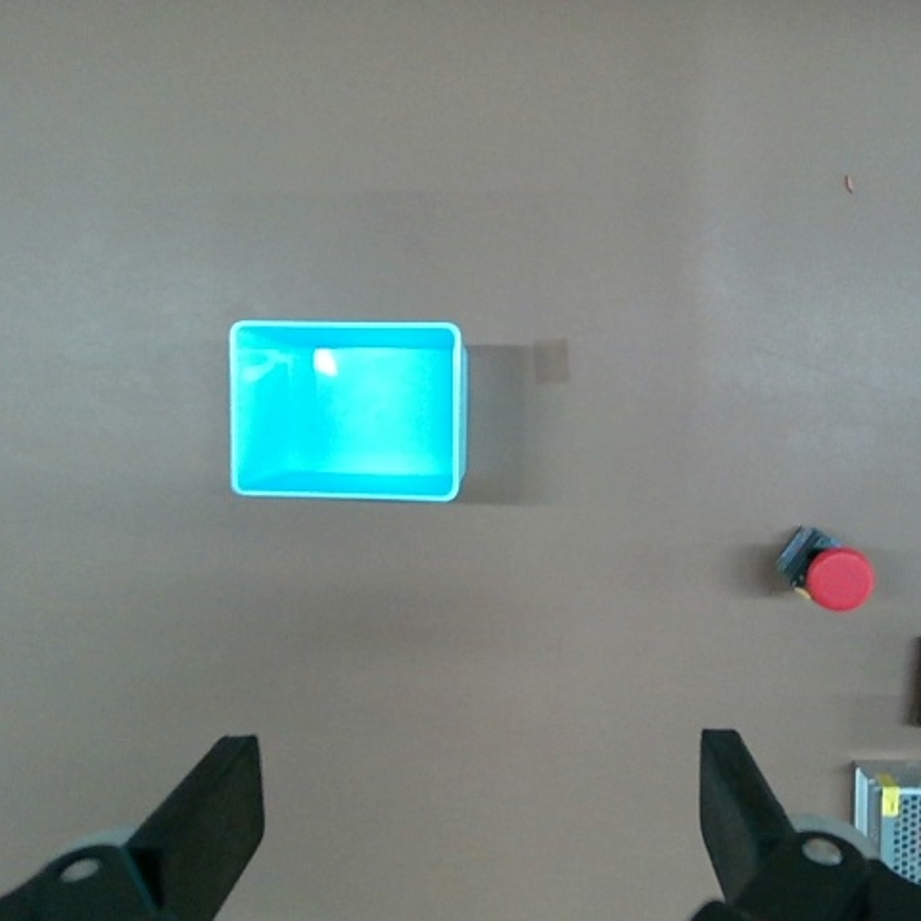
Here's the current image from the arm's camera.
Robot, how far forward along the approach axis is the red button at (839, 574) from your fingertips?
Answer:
282 millimetres.
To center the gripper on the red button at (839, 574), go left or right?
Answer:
Right.
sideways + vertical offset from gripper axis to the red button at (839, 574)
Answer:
195 millimetres to the right, 26 millimetres down.
